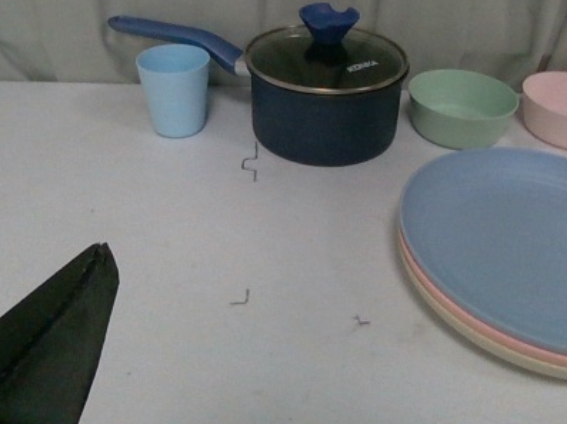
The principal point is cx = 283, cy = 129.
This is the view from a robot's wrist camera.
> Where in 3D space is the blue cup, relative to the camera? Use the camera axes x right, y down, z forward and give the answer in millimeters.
[-124, -65, 633]
